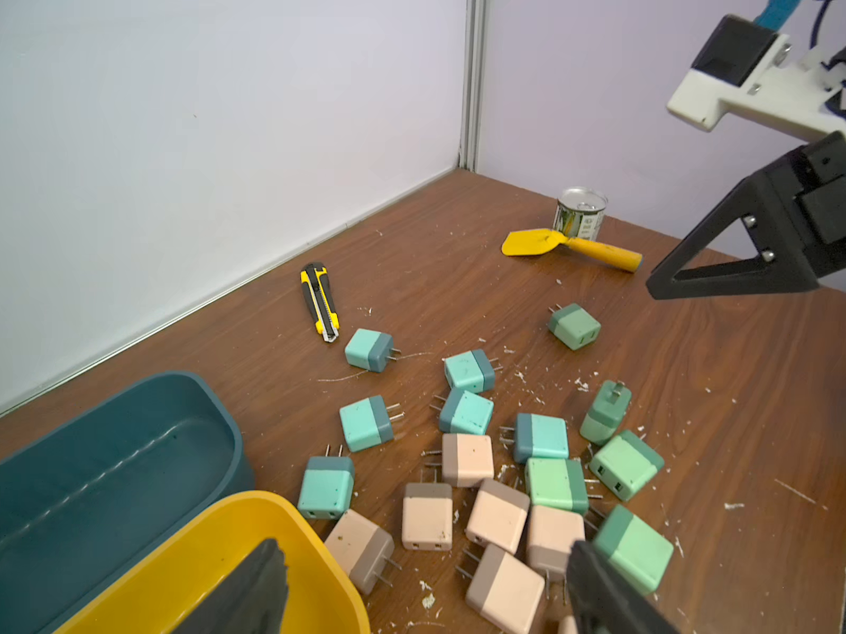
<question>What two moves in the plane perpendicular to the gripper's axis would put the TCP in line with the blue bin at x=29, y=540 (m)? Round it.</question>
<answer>Left: 0.35 m, down: 0.20 m</answer>
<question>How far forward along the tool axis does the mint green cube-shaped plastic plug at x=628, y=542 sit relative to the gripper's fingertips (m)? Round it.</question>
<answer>0.11 m</answer>
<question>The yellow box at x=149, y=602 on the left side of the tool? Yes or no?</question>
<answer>Yes</answer>
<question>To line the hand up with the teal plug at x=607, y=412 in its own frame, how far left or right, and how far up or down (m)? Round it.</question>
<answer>Right: 0.17 m, down: 0.11 m</answer>
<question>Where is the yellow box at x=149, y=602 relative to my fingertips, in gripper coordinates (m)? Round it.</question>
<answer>Left: 0.19 m, down: 0.17 m, forward: 0.08 m</answer>
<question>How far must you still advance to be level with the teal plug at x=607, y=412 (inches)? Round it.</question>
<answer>8 in</answer>
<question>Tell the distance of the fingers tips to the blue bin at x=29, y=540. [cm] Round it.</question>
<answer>42 cm</answer>
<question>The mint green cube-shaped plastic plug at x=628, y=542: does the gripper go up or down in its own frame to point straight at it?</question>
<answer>Down</answer>
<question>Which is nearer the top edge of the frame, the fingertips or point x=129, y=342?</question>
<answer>Point x=129, y=342</answer>
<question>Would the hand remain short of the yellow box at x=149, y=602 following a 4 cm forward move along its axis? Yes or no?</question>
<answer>Yes</answer>
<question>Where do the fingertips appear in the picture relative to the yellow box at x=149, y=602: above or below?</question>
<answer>Above</answer>
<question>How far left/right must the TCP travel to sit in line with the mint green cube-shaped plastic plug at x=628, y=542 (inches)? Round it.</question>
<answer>Right: 6 in</answer>
